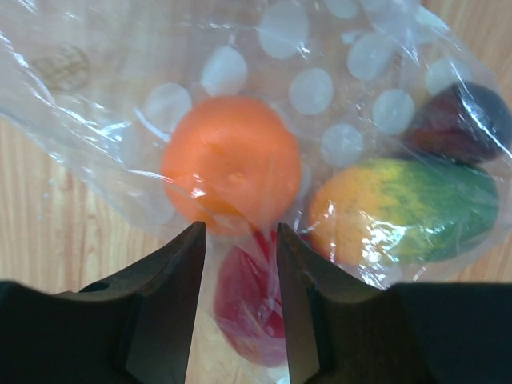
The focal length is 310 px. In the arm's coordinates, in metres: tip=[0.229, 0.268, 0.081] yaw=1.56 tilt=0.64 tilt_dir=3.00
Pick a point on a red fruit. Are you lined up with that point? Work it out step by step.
Red fruit: pixel (248, 312)
Going straight down, the gripper lands at: (238, 220)
Offset right in the image ~ 0.005 m
Offset up in the image ~ -0.048 m
Image right, in the arm's axes = (cos(yaw), sin(yaw)) = (cos(1.56), sin(1.56)) = (0.011, 1.000)
Image up, in the arm's axes = (-sin(yaw), cos(yaw)) = (-1.000, 0.011)
Move = offset right * image right + offset up * image up = 0.005 * (0.011, 1.000) + (-0.048) * (-1.000, 0.011) = (0.048, 0.004) m
Goal = tip + move = (0.229, 0.268) + (0.048, 0.004) = (0.277, 0.272) m
Length of the move = sqrt(0.048**2 + 0.004**2) = 0.048 m
Lined up (within 0.02 m)? 0.048 >= 0.02, so no
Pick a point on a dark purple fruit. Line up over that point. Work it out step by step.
Dark purple fruit: pixel (462, 126)
Going straight down, the gripper lands at: (238, 220)
Offset right in the image ~ 0.150 m
Offset up in the image ~ 0.049 m
Image right, in the arm's axes = (cos(yaw), sin(yaw)) = (cos(1.56), sin(1.56)) = (0.011, 1.000)
Image up, in the arm's axes = (-sin(yaw), cos(yaw)) = (-1.000, 0.011)
Move = offset right * image right + offset up * image up = 0.150 * (0.011, 1.000) + 0.049 * (-1.000, 0.011) = (-0.047, 0.151) m
Goal = tip + move = (0.229, 0.268) + (-0.047, 0.151) = (0.182, 0.419) m
Length of the move = sqrt((-0.047)**2 + 0.151**2) = 0.158 m
Lined up already (within 0.02 m)? 0.158 >= 0.02, so no
